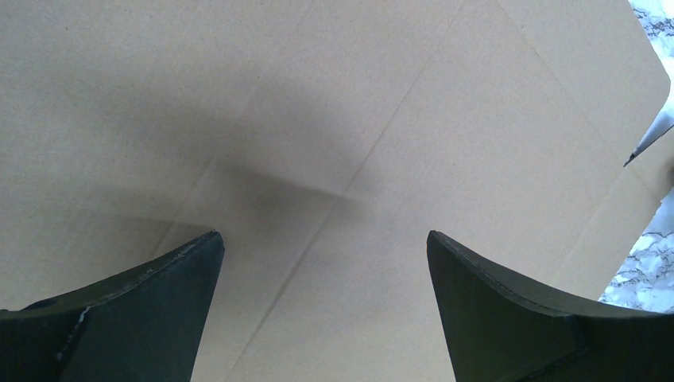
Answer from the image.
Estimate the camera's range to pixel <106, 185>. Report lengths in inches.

About 5.2 in from the camera.

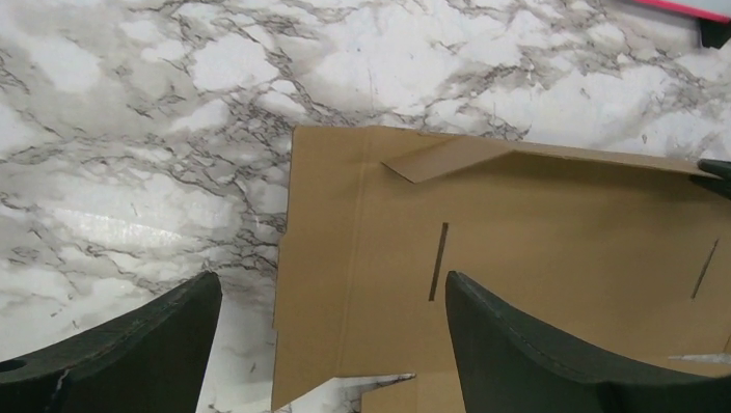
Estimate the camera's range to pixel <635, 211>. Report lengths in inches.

About 14.2 in from the camera.

